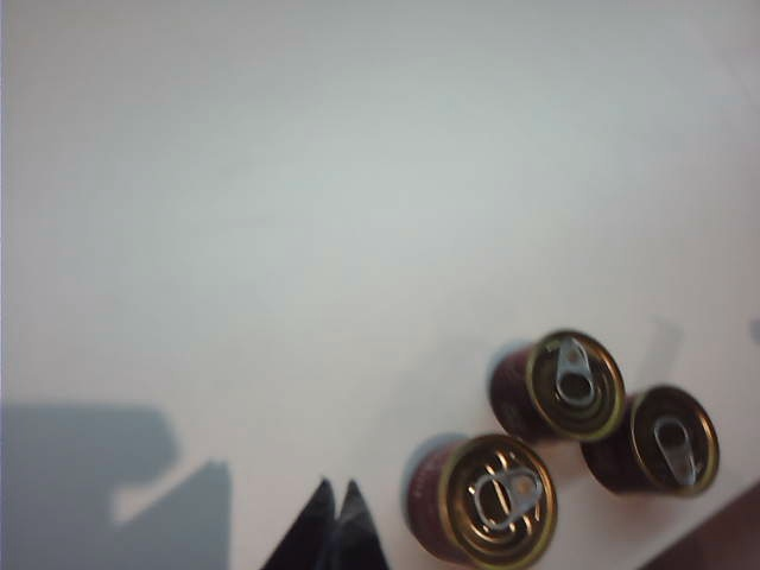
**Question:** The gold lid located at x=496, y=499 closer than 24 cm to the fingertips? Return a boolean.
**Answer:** True

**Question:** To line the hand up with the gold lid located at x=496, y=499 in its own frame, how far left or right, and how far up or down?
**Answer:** Right: 5.2 cm, down: 10.4 cm

